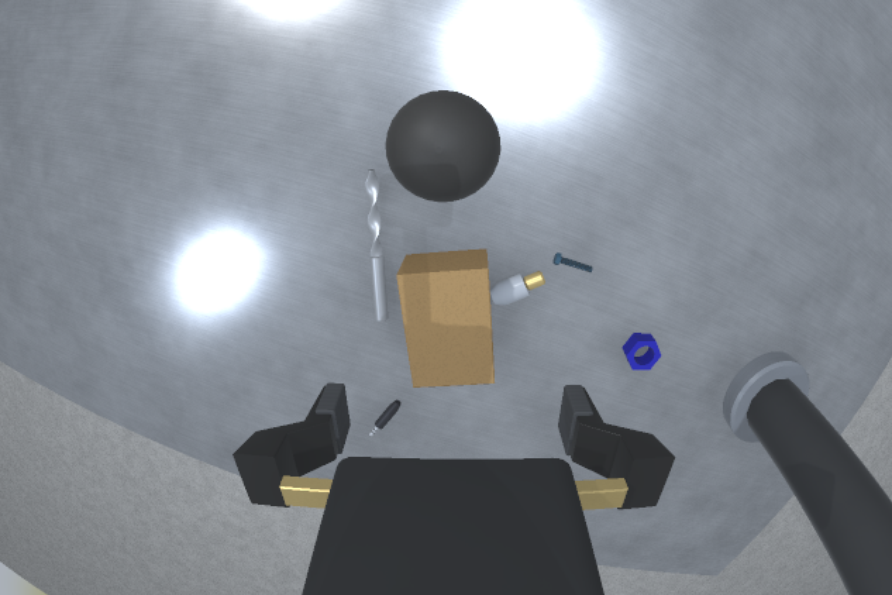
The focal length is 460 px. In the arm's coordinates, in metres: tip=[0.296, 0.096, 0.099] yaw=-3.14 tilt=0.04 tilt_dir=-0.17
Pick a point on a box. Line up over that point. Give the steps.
Box: at (447, 317)
Where the gripper would land: (461, 300)
Offset right in the picture ≈ -0.009 m
Offset up in the picture ≈ -0.012 m
Picture right, in the arm's axes = (cos(yaw), sin(yaw)) = (cos(-3.14), sin(-3.14)) = (-1.000, -0.002)
Picture up, in the arm's axes = (-sin(yaw), cos(yaw)) = (0.002, -1.000)
Move = offset right * picture right + offset up * picture up = -0.009 * (-1.000, -0.002) + (-0.012) * (0.002, -1.000) = (0.009, 0.012) m
Target = tip + move = (0.296, 0.096) + (0.009, 0.012) = (0.305, 0.108) m
Distance to move = sqrt(0.009^2 + 0.012^2) = 0.015 m
Lined up before moving (within 0.02 m)? 0.015 < 0.02, so yes
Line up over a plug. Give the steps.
Plug: at (516, 288)
Where the gripper would land: (461, 300)
Offset right in the picture ≈ 0.037 m
Offset up in the picture ≈ -0.002 m
Picture right, in the arm's axes = (cos(yaw), sin(yaw)) = (cos(-3.14), sin(-3.14)) = (-1.000, -0.002)
Picture up, in the arm's axes = (-sin(yaw), cos(yaw)) = (0.002, -1.000)
Move = offset right * picture right + offset up * picture up = 0.037 * (-1.000, -0.002) + (-0.002) * (0.002, -1.000) = (-0.037, 0.002) m
Target = tip + move = (0.296, 0.096) + (-0.037, 0.002) = (0.259, 0.098) m
Distance to move = sqrt((-0.037)^2 + 0.002^2) = 0.037 m
Lined up before moving (within 0.02 m)? 0.037 >= 0.02, so no
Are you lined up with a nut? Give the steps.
Nut: at (644, 358)
Where the gripper would land: (461, 300)
Offset right in the picture ≈ 0.145 m
Offset up in the picture ≈ -0.060 m
Picture right, in the arm's axes = (cos(yaw), sin(yaw)) = (cos(-3.14), sin(-3.14)) = (-1.000, -0.002)
Picture up, in the arm's axes = (-sin(yaw), cos(yaw)) = (0.002, -1.000)
Move = offset right * picture right + offset up * picture up = 0.145 * (-1.000, -0.002) + (-0.060) * (0.002, -1.000) = (-0.145, 0.060) m
Target = tip + move = (0.296, 0.096) + (-0.145, 0.060) = (0.151, 0.156) m
Distance to move = sqrt((-0.145)^2 + 0.060^2) = 0.157 m
Lined up (within 0.02 m)? 0.157 >= 0.02, so no
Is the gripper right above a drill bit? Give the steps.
Drill bit: at (376, 248)
Where the gripper would land: (461, 300)
Offset right in the picture ≈ -0.059 m
Offset up in the picture ≈ 0.021 m
Picture right, in the arm's axes = (cos(yaw), sin(yaw)) = (cos(-3.14), sin(-3.14)) = (-1.000, -0.002)
Picture up, in the arm's axes = (-sin(yaw), cos(yaw)) = (0.002, -1.000)
Move = offset right * picture right + offset up * picture up = -0.059 * (-1.000, -0.002) + 0.021 * (0.002, -1.000) = (0.059, -0.021) m
Target = tip + move = (0.296, 0.096) + (0.059, -0.021) = (0.355, 0.075) m
Distance to move = sqrt(0.059^2 + (-0.021)^2) = 0.063 m
Lined up (within 0.02 m)? 0.063 >= 0.02, so no
